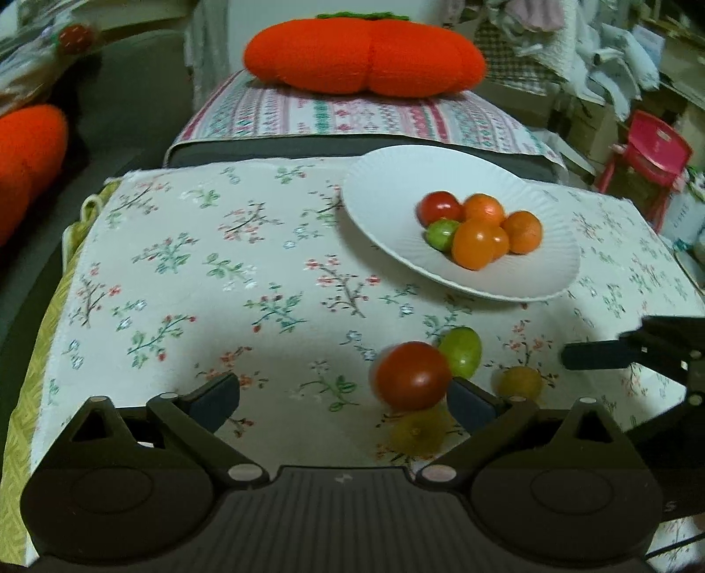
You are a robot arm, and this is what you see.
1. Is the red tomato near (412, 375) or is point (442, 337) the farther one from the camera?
point (442, 337)
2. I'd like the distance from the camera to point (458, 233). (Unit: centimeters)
22.2 centimeters
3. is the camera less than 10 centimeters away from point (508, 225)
no
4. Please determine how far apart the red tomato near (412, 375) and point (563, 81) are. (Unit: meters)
1.215 meters
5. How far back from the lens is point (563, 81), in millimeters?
740 millimeters
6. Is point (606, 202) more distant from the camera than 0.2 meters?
yes
